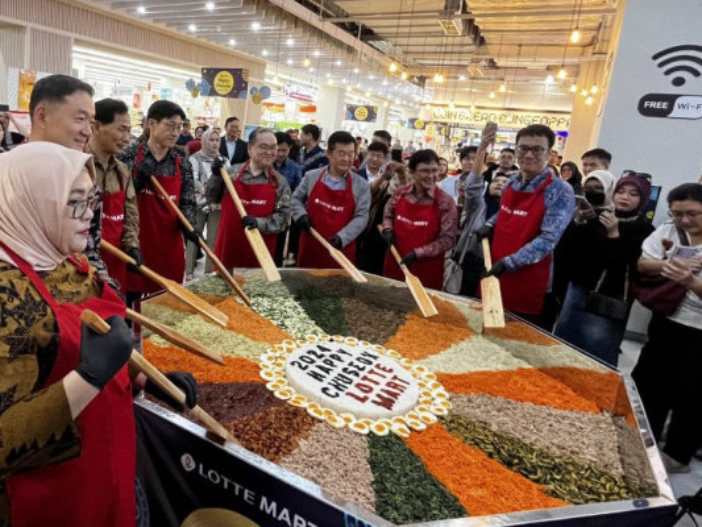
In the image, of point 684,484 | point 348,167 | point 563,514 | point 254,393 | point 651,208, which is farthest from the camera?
point 651,208

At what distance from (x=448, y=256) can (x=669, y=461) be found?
1.88m

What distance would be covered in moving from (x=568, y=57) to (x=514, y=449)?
14070mm

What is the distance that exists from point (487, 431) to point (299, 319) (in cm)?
113

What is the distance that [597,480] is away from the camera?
177 centimetres

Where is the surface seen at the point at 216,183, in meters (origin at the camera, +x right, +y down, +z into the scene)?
(-0.97, -0.57, 3.66)

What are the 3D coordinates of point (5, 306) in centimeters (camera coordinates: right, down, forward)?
(-64, 8, 89)

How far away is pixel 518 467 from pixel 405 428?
38 cm

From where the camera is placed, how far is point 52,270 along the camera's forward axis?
3.64 feet

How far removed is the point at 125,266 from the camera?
106 inches

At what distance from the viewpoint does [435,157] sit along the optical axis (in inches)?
138

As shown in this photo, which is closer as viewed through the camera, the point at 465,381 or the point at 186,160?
the point at 465,381

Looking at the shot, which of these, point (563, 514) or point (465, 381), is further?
point (465, 381)

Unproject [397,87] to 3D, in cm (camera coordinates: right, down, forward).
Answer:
(198, -789, 2387)

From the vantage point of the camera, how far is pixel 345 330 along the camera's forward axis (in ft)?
8.91

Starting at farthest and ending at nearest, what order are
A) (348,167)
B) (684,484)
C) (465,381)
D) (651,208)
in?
(651,208) → (348,167) → (684,484) → (465,381)

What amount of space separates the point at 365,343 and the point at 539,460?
97cm

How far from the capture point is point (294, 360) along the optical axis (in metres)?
2.23

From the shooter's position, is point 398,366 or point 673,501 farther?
point 398,366

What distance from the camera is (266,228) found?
357 cm

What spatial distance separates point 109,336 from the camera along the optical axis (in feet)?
3.07

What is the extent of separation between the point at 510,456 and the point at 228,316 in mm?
1376

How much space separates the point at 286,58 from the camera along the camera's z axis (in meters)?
16.4
